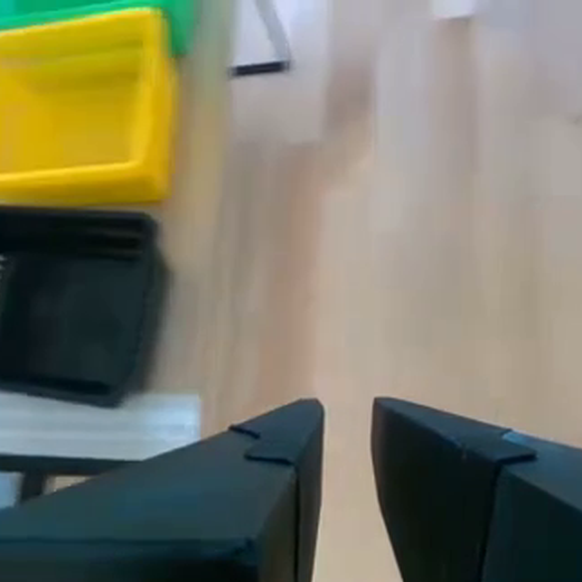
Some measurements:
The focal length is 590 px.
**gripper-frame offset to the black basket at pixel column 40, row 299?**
left 0.187m, then down 0.064m, then forward 0.294m

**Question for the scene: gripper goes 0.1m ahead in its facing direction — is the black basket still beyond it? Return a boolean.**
true

